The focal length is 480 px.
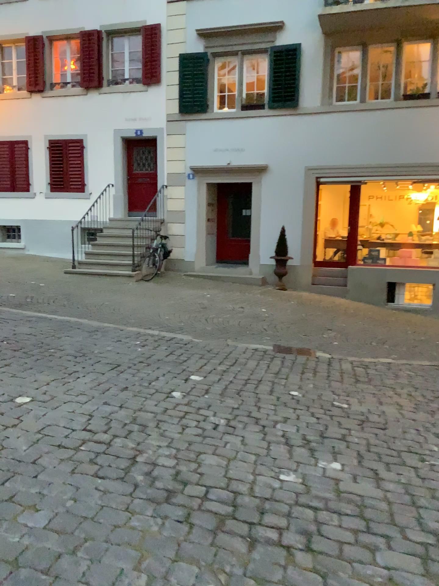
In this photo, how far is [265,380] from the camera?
4.66m

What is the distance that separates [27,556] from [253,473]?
127 centimetres

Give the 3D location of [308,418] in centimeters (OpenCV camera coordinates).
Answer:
(69, 102, 373)

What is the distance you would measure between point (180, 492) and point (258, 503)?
1.30 feet

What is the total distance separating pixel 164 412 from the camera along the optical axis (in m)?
3.56

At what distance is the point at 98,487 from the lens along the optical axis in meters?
2.42

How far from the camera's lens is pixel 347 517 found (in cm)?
237

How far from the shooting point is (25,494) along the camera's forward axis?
91.0 inches

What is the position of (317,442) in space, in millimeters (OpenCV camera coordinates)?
(676, 1056, 3299)

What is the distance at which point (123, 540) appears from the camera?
2027 mm

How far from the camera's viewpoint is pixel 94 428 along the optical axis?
124 inches

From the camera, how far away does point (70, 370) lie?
14.2ft

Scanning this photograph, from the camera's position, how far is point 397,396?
14.9ft

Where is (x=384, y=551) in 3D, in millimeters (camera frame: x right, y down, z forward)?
(727, 1163, 2127)

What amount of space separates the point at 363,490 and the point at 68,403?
2106 millimetres
